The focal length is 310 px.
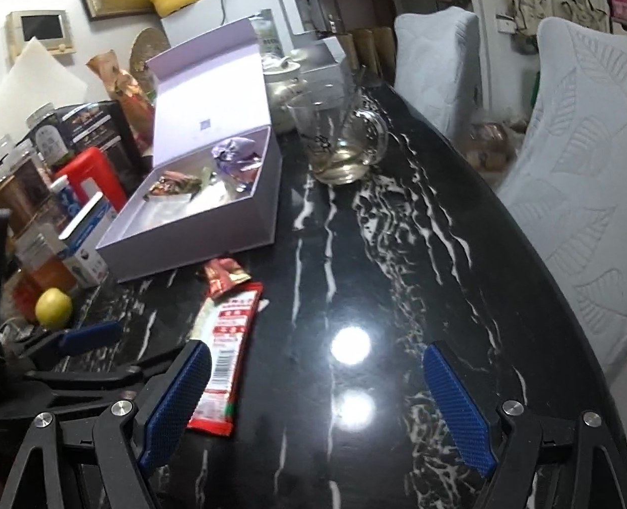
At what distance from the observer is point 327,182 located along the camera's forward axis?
0.376 m

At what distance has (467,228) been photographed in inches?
10.30

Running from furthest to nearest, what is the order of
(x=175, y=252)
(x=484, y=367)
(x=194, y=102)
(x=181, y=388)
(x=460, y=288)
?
(x=194, y=102), (x=175, y=252), (x=460, y=288), (x=484, y=367), (x=181, y=388)

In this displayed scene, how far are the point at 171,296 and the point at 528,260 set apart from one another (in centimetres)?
34.3

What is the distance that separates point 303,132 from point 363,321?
0.731ft

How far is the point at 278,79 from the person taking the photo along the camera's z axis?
0.482 metres

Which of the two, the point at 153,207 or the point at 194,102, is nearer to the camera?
the point at 153,207

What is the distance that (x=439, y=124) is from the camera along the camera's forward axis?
631 millimetres

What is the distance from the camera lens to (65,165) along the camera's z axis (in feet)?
1.238

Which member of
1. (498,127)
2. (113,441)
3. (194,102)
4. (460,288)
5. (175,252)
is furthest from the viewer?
(498,127)

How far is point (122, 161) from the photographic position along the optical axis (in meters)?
0.497

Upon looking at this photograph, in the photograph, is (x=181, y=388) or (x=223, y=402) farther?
(x=223, y=402)

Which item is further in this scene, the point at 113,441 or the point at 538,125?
the point at 538,125

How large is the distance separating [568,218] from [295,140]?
0.483m

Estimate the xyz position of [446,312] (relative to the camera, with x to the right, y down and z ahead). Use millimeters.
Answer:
(95, 42, 206)

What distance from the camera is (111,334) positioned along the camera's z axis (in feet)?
0.660

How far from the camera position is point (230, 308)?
10.02 inches

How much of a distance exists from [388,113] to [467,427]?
57.1 centimetres

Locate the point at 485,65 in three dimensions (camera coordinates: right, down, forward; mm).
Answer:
(1070, -1187, 1447)

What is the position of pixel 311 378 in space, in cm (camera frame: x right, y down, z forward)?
(-0.1, 8.4, 19.7)

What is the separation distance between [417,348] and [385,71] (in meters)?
1.230

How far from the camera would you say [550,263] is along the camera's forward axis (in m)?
0.388

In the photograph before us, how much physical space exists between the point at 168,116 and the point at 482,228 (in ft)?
1.754
